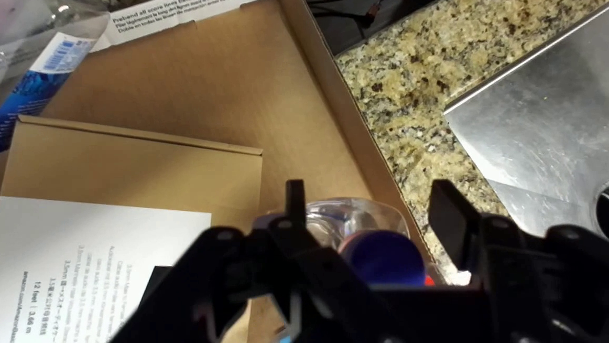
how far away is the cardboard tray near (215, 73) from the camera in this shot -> 33 centimeters
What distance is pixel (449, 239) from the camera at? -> 15 centimeters
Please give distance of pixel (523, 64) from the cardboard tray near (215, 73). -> 48 centimeters
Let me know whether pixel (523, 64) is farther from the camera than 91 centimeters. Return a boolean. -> false
